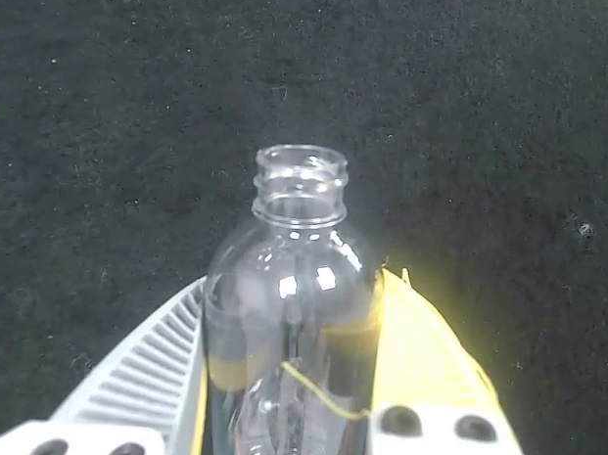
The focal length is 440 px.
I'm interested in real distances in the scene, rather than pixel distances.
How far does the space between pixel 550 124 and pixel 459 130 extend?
60mm

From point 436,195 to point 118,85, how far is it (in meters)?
0.158

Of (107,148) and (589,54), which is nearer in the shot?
(107,148)

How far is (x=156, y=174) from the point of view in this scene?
0.616 feet

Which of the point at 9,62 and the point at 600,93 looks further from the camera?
the point at 600,93

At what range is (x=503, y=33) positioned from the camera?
0.808 ft

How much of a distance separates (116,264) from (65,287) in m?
0.022

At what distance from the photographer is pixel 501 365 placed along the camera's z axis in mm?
226

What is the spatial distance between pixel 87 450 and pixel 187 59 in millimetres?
173

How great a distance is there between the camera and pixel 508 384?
22.6 centimetres

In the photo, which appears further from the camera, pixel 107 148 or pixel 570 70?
pixel 570 70

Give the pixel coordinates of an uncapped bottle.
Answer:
(299, 219)

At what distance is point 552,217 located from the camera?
9.59 inches

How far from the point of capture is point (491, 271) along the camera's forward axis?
0.755 feet

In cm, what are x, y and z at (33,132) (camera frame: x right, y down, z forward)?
(-11.1, -3.9, 18.0)

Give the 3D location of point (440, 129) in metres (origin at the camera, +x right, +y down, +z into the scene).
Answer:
(0.070, -0.050, 0.230)

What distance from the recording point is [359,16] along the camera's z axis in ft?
0.742

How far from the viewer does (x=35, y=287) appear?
0.176 meters
